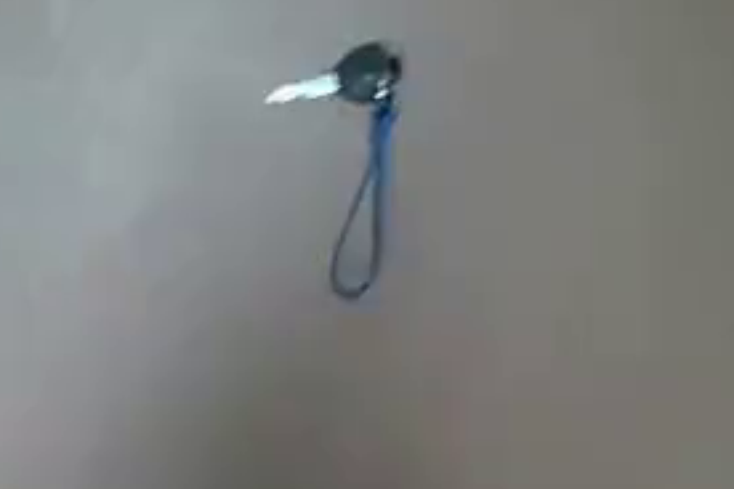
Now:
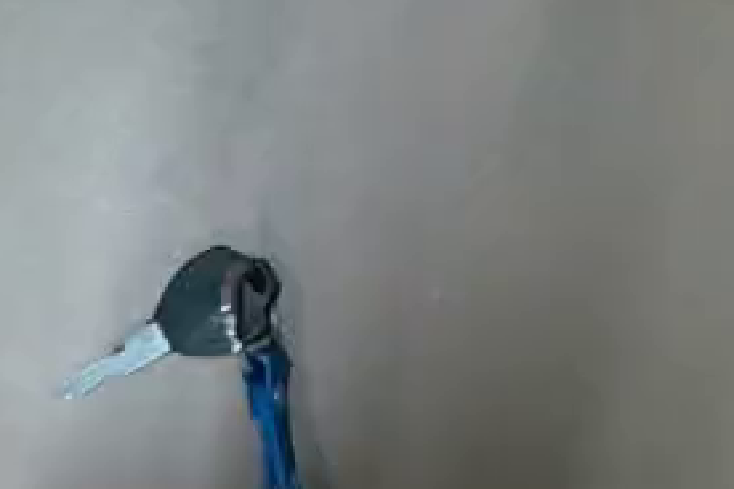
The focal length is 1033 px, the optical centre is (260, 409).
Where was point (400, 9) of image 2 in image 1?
out of view
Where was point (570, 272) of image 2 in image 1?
[561, 118]
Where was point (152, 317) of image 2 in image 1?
[332, 69]
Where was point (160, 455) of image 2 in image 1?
[319, 150]
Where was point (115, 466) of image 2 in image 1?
[293, 148]
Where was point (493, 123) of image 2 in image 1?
[547, 25]
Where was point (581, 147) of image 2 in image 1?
[587, 53]
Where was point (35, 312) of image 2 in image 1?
[277, 48]
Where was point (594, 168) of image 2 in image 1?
[590, 66]
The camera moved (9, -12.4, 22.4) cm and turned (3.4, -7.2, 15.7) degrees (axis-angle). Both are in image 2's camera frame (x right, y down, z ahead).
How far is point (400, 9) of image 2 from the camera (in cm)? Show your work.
Same point in image 1: out of view, so can't triangulate
Estimated depth: about 27.6 cm
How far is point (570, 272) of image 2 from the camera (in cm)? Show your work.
Same point in image 1: (561, 118)
Lens distortion: small
Corrected for the turn = (561, 118) rotated by (-3.4, 7.2, -15.7) degrees = (614, 83)
Disparity in y = 83 - 272 = -189 px
Pixels from centre = 83 - 409 = -326 px
Depth = (focal length * move down - pixels from centre * move ahead) / disparity = (1033 * (-12.4) - (-326) * 22.4) / (-189) = (-12809.2 - (-7302.4)) / (-189) = -5506.8 / (-189) = 29.1 cm
